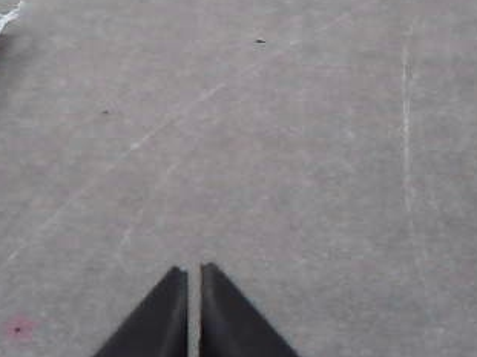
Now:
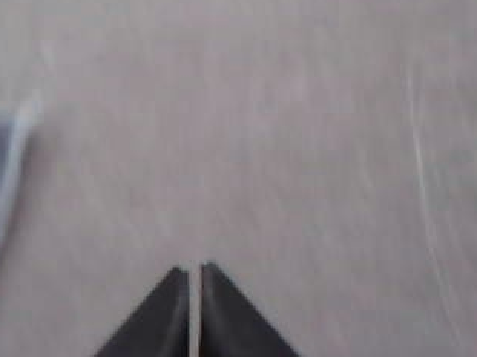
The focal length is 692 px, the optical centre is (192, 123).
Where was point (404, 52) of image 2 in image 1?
[402, 23]
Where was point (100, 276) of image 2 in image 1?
[61, 180]
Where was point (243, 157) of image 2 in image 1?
[226, 92]
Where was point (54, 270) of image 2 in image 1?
[13, 167]
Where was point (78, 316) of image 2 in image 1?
[33, 214]
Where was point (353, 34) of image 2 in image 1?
out of view
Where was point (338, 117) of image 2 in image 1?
[329, 71]
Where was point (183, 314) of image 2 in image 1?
on the gripper
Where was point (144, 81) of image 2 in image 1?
[134, 6]
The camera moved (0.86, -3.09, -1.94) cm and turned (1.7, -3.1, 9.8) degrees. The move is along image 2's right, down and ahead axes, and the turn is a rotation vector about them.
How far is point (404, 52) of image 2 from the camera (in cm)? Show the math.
Match in image 1: (402, 23)
Lens distortion: small
Corrected for the turn = (402, 23) rotated by (-1.7, 3.1, -9.8) degrees = (424, 4)
Disparity in y = 4 - 52 = -48 px
Pixels from centre = 4 - 123 = -119 px
Depth = (focal length * move down - pixels from centre * move ahead) / disparity = (692 * (-3.09) - (-119) * (-1.94)) / (-48) = (-2138.28 - 230.86) / (-48) = -2369.14 / (-48) = 49.4 cm
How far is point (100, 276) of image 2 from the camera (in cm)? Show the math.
Match in image 1: (61, 180)
Lens distortion: small
Corrected for the turn = (61, 180) rotated by (-1.7, 3.1, -9.8) degrees = (112, 218)
Disparity in y = 218 - 276 = -58 px
Pixels from centre = 218 - 123 = 95 px
Depth = (focal length * move down - pixels from centre * move ahead) / disparity = (692 * (-3.09) - 95 * (-1.94)) / (-58) = (-2138.28 - (-184.3)) / (-58) = -1953.98 / (-58) = 33.7 cm
